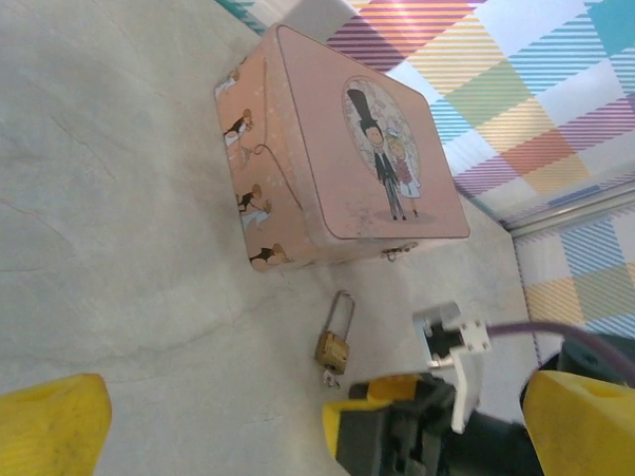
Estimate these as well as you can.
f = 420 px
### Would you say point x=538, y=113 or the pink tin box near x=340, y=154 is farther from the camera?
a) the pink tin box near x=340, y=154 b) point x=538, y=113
b) point x=538, y=113

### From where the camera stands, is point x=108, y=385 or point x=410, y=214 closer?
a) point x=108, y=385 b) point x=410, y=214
a) point x=108, y=385

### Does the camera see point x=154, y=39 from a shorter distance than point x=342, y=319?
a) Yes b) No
a) Yes

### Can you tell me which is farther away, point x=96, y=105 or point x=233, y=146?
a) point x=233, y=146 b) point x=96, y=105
a) point x=233, y=146

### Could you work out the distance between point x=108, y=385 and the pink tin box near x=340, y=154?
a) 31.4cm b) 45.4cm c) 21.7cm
c) 21.7cm

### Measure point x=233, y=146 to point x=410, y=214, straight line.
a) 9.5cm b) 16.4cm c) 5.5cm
b) 16.4cm

